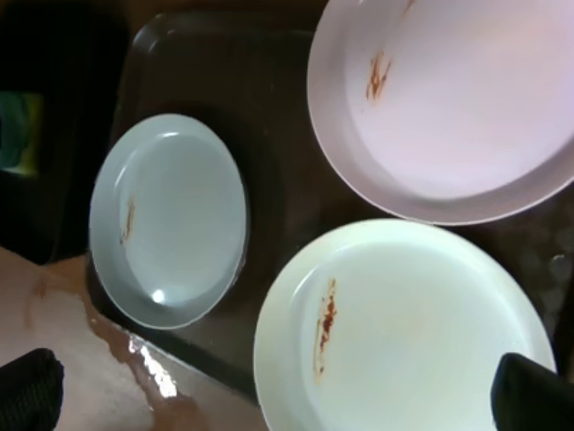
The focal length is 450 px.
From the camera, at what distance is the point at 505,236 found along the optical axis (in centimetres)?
27.8

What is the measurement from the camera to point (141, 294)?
1.400 ft

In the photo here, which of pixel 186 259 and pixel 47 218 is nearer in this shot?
pixel 186 259

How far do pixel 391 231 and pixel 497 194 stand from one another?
67 millimetres

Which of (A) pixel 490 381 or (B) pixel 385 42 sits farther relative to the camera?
(B) pixel 385 42

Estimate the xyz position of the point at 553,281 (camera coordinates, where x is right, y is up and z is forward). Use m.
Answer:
(0.156, -0.038, 0.265)

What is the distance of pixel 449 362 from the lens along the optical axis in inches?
11.35

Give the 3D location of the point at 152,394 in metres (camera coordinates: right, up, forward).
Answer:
(-0.126, -0.167, 0.417)

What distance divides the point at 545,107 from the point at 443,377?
177 mm

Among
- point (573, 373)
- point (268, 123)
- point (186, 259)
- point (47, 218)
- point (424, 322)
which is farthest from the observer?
point (47, 218)

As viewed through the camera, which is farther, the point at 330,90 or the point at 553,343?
the point at 330,90

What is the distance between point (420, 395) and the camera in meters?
0.296

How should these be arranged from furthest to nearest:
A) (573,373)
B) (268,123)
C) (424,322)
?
(268,123) → (424,322) → (573,373)

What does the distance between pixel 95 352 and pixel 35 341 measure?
110mm

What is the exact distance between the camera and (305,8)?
35.6 cm

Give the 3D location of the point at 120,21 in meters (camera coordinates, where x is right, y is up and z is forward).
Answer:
(-0.177, 0.207, 0.467)

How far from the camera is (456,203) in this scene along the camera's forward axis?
0.938 feet

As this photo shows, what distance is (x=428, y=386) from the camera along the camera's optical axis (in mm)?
294

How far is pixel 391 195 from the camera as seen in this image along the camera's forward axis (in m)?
0.301

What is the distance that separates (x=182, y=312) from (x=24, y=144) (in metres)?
0.286

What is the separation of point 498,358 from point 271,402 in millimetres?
156

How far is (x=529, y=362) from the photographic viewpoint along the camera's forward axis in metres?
0.087

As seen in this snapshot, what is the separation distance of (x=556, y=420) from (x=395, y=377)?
243 millimetres
